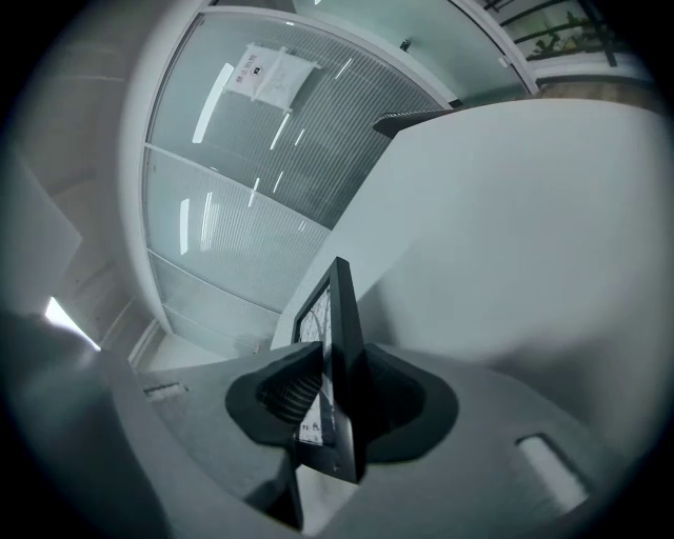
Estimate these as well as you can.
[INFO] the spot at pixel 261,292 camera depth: 154.1 centimeters
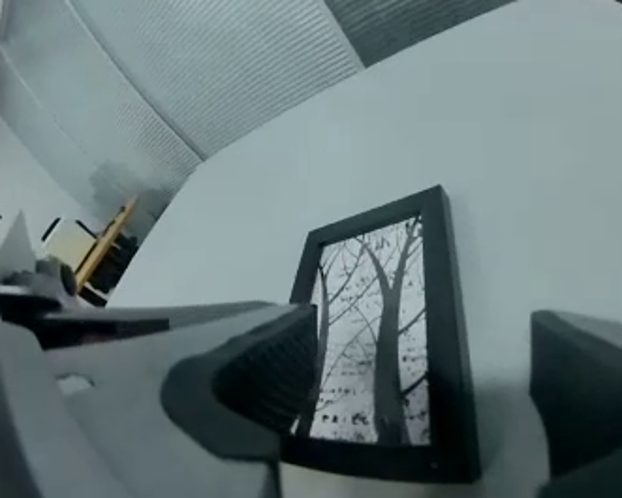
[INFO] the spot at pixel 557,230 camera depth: 12.0 centimeters
